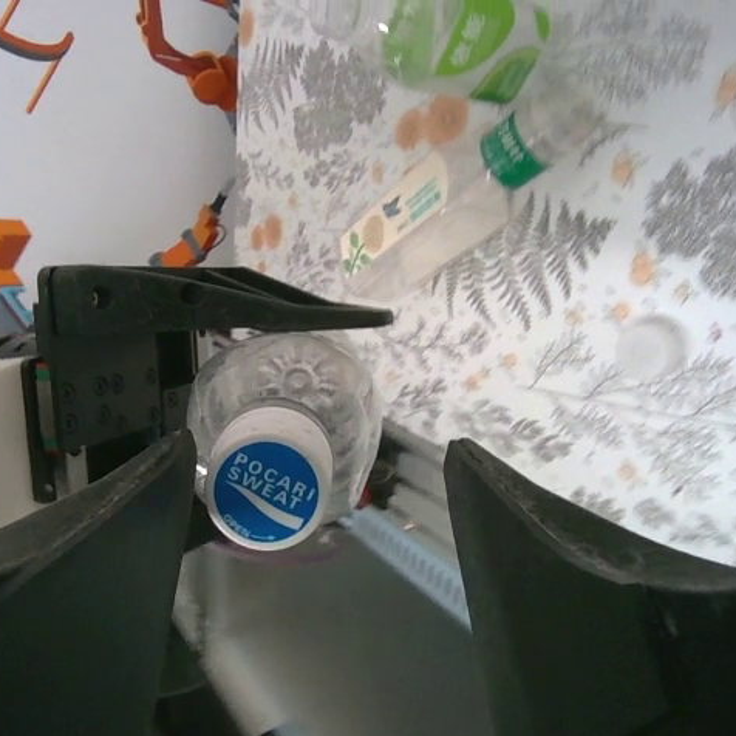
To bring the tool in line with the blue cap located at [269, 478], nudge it left.
